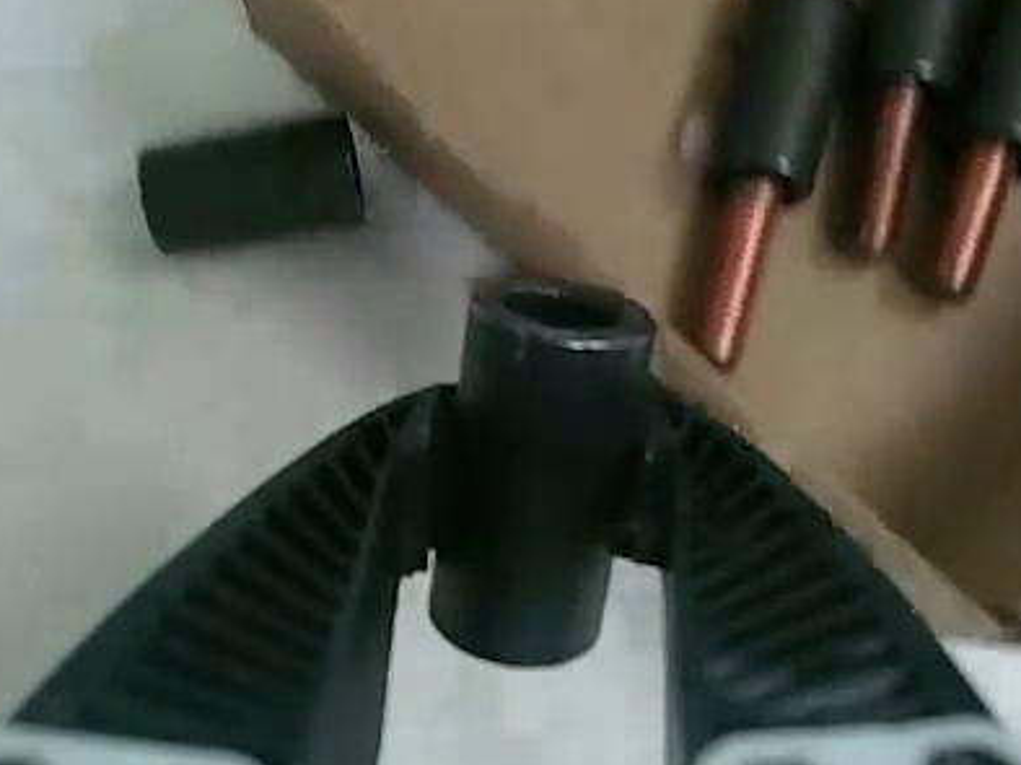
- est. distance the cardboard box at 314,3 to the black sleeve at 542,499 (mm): 87
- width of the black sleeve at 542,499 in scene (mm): 19
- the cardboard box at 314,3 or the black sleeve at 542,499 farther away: cardboard box
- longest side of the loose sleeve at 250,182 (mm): 36
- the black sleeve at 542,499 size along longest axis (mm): 41
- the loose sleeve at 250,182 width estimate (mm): 19
